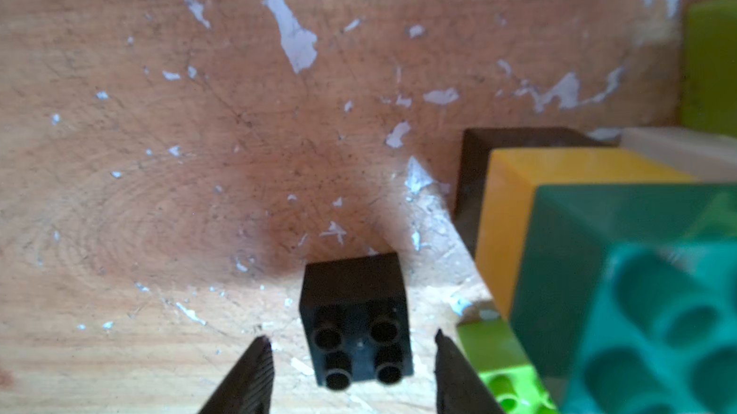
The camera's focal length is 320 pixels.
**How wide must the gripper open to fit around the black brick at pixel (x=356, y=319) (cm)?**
About 3.1 centimetres

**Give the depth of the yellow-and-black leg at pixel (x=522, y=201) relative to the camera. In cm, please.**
About 6.3 centimetres

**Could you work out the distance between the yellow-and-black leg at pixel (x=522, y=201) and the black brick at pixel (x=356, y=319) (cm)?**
About 5.6 centimetres

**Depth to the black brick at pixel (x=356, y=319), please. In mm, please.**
About 92 millimetres

